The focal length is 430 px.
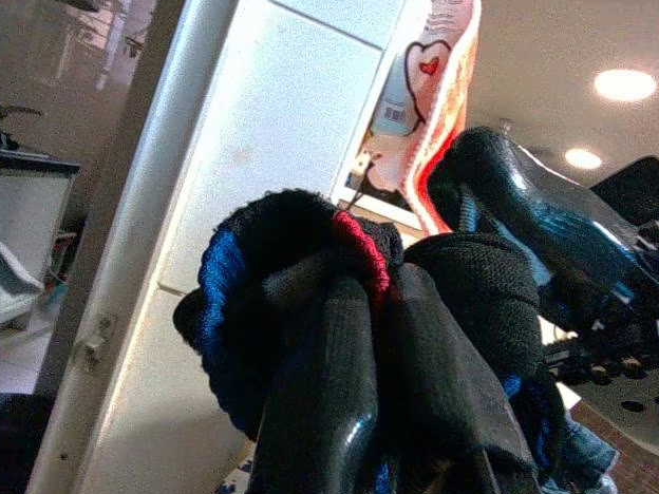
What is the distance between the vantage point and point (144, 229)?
372 mm

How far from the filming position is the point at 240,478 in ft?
1.19

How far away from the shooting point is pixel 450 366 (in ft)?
0.20

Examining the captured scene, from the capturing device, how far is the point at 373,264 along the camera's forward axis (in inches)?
3.48

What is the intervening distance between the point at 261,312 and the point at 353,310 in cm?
2.8

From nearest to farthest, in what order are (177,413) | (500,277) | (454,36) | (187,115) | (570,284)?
(500,277) → (570,284) → (187,115) → (177,413) → (454,36)

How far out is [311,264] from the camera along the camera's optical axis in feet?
0.30

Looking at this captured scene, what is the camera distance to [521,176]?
0.11 metres

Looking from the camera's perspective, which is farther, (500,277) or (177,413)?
(177,413)

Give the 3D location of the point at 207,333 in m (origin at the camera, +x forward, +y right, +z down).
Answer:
(0.093, -0.026, 0.019)

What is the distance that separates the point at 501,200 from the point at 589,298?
41 millimetres

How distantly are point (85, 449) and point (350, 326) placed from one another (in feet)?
1.50

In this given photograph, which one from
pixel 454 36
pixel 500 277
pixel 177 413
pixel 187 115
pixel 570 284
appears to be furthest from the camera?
pixel 454 36

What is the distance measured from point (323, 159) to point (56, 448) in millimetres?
366

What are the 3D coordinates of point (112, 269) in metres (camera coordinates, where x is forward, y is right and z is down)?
(0.374, -0.189, 0.020)

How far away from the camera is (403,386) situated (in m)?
0.06

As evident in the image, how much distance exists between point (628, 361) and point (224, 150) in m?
0.33

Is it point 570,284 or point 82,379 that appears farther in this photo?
point 82,379

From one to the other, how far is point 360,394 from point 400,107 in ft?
1.67

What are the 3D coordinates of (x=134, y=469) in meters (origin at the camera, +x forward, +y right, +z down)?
(0.426, -0.194, 0.222)

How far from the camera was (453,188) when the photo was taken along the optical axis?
12.6 centimetres

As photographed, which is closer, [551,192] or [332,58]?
[551,192]

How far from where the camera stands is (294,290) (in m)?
0.09
